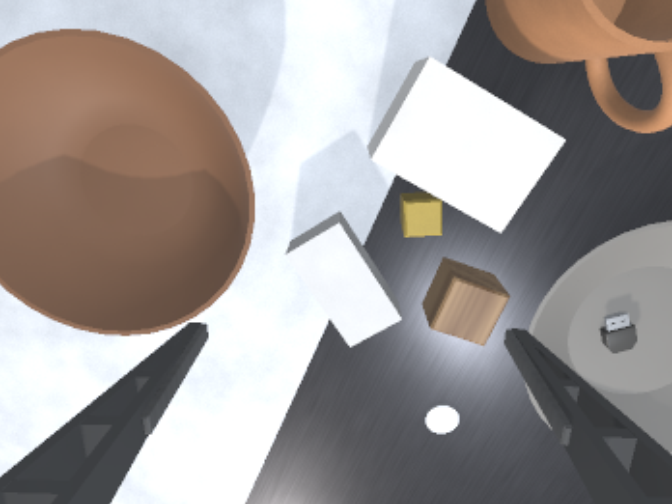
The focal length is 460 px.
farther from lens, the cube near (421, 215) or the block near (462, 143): cube
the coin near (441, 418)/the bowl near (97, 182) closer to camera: bowl
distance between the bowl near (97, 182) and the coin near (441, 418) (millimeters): 275
